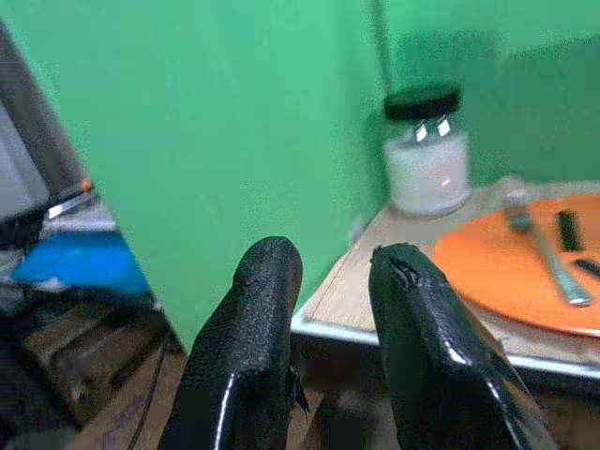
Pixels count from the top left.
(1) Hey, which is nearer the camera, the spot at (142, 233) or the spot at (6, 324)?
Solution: The spot at (142, 233), it seems.
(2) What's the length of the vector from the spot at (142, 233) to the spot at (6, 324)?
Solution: About 0.926 m.
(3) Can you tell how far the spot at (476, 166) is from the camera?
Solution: That's 0.533 m.
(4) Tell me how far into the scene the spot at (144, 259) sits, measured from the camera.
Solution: Roughly 0.254 m.
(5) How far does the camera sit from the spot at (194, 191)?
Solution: It's 0.282 m away.
